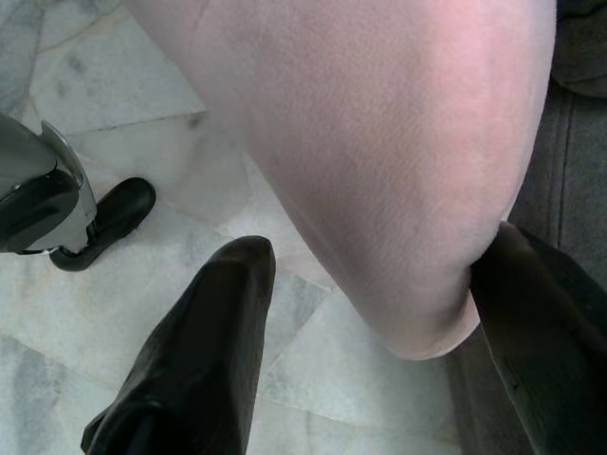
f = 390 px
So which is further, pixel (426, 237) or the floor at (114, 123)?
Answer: floor at (114, 123)
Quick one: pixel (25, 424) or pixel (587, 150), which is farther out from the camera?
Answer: pixel (25, 424)
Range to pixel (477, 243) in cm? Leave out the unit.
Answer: 7.3
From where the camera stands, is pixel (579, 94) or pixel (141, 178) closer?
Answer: pixel (579, 94)
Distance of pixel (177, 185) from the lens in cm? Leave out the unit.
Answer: 63.0
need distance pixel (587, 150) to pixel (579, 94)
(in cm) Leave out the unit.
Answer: 3.5
